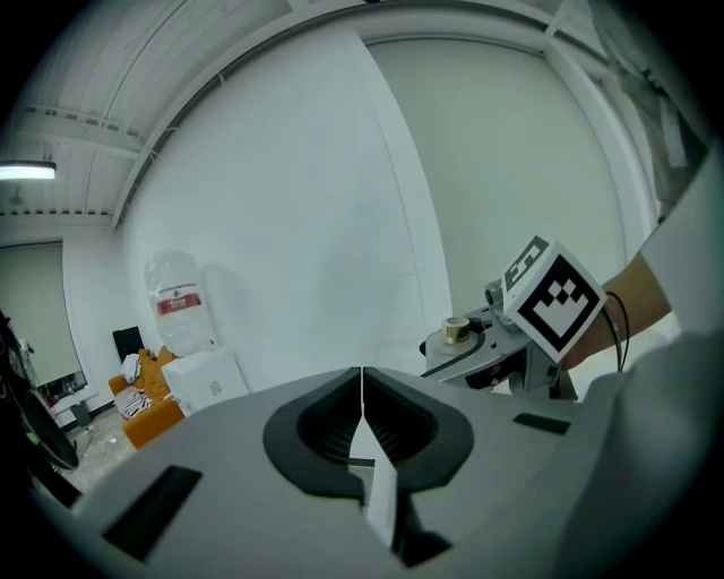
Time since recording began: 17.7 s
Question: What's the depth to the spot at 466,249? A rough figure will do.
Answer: 0.64 m

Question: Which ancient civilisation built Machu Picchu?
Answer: Machu Picchu was built by the Inca.

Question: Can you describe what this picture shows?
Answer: It is a wide, fisheye view from a gripper in a white-walled room, with a second device held by a person on the right and an orange seat in the background on the left.

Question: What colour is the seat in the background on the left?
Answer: The seat is orange.

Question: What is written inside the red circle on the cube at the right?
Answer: There is no red circle on the cube; it has black and white square marker patterns.

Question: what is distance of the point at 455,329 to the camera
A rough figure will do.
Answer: 0.16 m

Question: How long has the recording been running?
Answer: 17.7 seconds

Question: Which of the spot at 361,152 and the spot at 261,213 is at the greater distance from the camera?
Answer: the spot at 261,213

